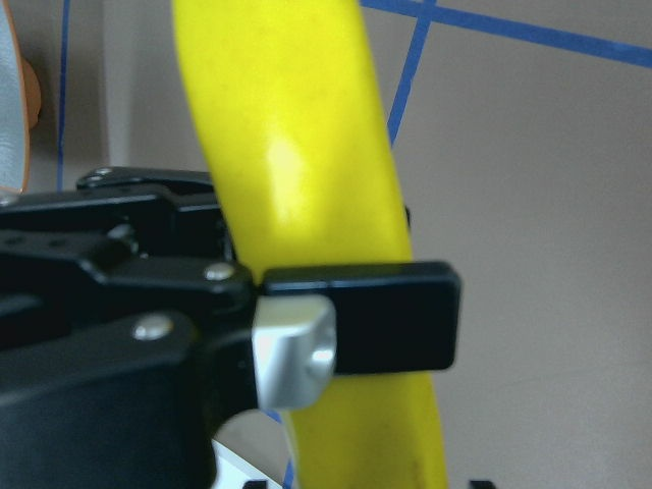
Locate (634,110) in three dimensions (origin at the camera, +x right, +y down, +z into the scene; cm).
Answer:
(18.8, -8.1, 28.6)

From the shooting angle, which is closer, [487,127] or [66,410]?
[66,410]

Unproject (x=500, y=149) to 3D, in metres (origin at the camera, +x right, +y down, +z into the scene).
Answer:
(0.122, -0.065, 0.328)

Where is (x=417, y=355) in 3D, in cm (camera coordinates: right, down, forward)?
(1.8, 2.2, 9.1)

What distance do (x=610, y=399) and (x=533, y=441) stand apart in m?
0.068

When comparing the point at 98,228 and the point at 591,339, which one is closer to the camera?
the point at 98,228

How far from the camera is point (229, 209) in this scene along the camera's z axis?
0.306ft

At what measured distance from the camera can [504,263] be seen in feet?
1.129

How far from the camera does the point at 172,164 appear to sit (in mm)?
485

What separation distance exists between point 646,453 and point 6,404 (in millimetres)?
395

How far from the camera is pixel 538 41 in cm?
30.2

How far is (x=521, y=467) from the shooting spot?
37.3 centimetres

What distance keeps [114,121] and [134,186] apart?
44.7 centimetres

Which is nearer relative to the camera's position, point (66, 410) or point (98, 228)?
point (66, 410)

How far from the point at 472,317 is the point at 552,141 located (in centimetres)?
14.1

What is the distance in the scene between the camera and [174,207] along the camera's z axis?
0.119 meters

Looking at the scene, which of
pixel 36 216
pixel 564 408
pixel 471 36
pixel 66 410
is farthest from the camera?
pixel 564 408

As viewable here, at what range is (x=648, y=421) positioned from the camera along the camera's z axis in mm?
320

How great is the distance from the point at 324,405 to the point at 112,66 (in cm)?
50.5

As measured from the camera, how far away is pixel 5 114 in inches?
20.24

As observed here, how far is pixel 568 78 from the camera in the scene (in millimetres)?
299

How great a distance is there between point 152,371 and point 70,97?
577 millimetres

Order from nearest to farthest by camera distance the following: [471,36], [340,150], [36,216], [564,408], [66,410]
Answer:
[66,410] → [340,150] → [36,216] → [471,36] → [564,408]
